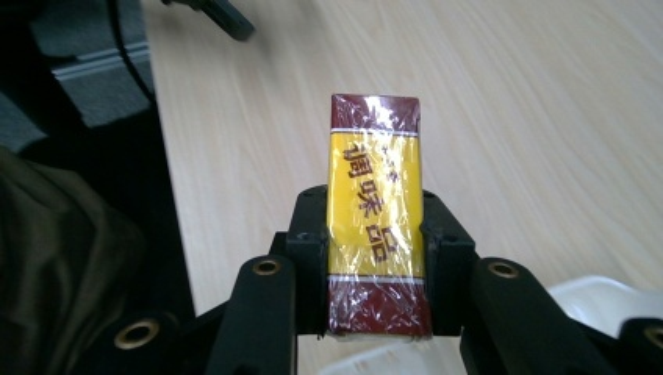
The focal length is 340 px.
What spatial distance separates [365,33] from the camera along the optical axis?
0.379 metres

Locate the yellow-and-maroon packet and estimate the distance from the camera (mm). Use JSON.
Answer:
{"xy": [376, 227], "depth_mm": 83}

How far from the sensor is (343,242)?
0.270 ft

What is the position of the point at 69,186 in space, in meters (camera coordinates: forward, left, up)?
(0.383, 0.297, 0.001)

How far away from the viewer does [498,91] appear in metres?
0.347

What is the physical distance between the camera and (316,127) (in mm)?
334

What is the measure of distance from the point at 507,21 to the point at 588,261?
27.0 centimetres

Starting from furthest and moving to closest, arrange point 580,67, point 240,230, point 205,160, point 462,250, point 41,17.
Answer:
1. point 41,17
2. point 580,67
3. point 205,160
4. point 240,230
5. point 462,250

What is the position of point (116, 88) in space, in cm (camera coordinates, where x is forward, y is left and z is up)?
(113.2, 72.0, 33.3)

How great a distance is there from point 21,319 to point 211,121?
23.8 centimetres

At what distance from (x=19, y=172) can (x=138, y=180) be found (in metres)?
0.113

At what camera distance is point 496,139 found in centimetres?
32.6

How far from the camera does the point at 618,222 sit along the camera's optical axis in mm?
293

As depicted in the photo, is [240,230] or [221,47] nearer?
[240,230]

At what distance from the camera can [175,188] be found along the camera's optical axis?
0.312 meters

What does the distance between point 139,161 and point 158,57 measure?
13.8 centimetres

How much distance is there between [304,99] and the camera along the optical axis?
34.7 centimetres

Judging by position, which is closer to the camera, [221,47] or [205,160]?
[205,160]
